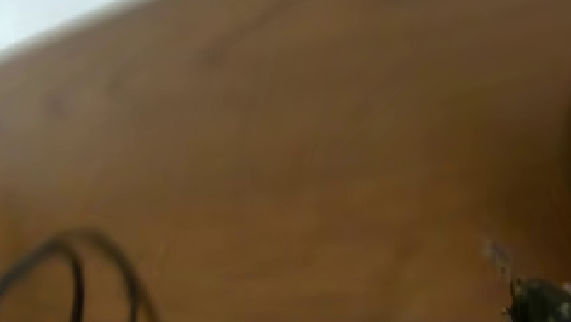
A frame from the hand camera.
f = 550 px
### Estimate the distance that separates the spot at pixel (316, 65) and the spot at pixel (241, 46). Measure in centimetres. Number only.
7.3

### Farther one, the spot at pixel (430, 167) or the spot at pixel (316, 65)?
spot at pixel (316, 65)

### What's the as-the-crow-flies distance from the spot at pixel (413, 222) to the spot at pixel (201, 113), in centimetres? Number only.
17.0

